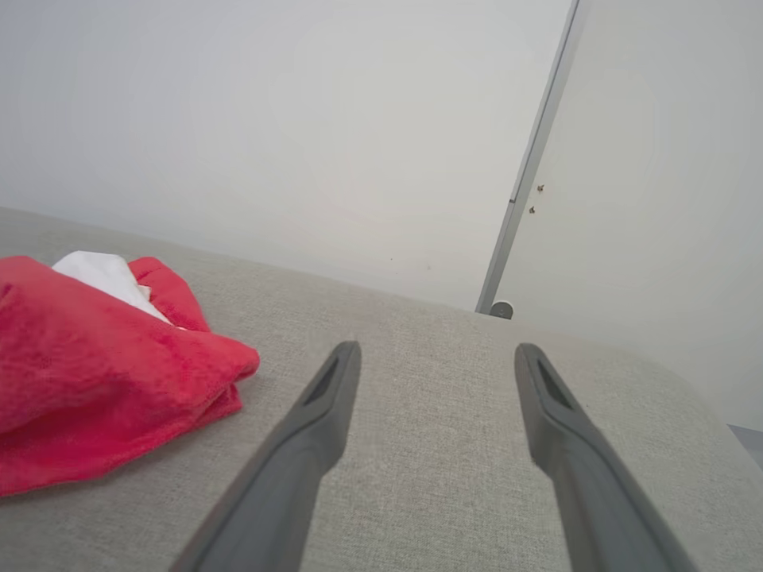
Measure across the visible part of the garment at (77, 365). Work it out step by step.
Physical size ≈ 9.6 cm
Edge pixels: (59, 274), (100, 475)
Size in the image = sqrt((100 - 59)^2 + (475 - 274)^2) = 205 px
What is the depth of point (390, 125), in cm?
57.5
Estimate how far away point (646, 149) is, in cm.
60.5
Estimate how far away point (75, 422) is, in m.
0.171
